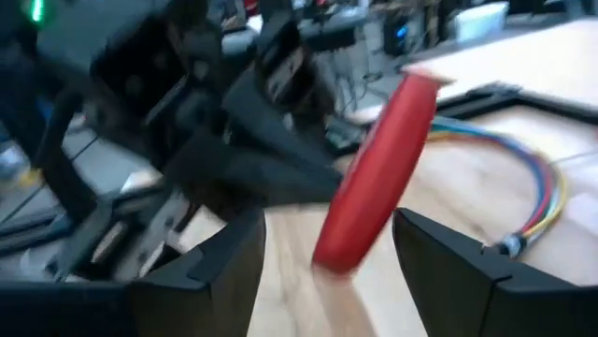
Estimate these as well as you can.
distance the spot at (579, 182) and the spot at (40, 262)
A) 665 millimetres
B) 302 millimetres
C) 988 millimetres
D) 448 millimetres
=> A) 665 millimetres
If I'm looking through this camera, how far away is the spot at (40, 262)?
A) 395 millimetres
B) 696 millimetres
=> A) 395 millimetres
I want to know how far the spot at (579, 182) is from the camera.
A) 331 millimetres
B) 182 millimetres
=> A) 331 millimetres
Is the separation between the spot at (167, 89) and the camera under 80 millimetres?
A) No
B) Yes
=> A) No
